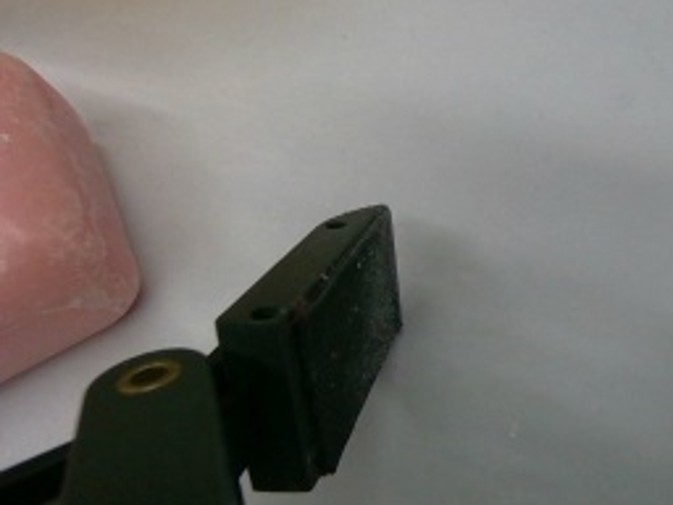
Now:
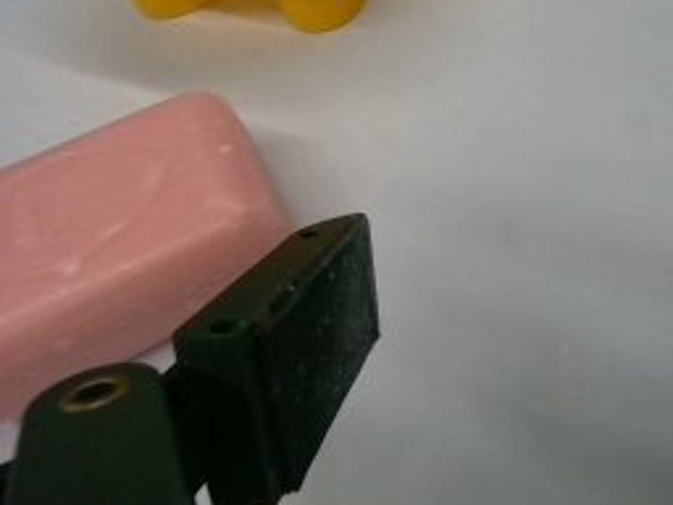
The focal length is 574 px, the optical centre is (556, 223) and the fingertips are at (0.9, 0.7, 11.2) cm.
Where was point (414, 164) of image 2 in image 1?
[311, 153]
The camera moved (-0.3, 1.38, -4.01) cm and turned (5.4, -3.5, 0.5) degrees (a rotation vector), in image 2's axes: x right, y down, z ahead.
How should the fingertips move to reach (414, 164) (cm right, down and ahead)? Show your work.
In image 1: (311, 153)
Lens distortion: small
With the camera's turn undone = (311, 153) rotated by (-5.4, 3.5, -0.5) degrees = (353, 210)
Disparity in x = 353 − 414 = -61 px
Pixels from centre = 353 − 556 = -203 px
Depth = (focal length × move right − pixels from centre × move ahead) / disparity = (574 × (-0.3) − (-203) × (-4.01)) / (-61) = (-172.2 − 814.03) / (-61) = -986.23 / (-61) = 16.2 cm
Right of the camera = (x − centre x) × depth / focal length = (414 − 556) × 16.2 / 574 = -4.0 cm
Down from the camera = (y − centre y) × depth / focal length = (164 − 223) × 16.2 / 574 = -1.7 cm
From the fingertips = (right, down, depth) − fingertips = (-4.0, -1.7, 16.2) − (0.9, 0.7, 11.2) = (-4.9, -2.4, 5.0) cm
Between the fingers? no
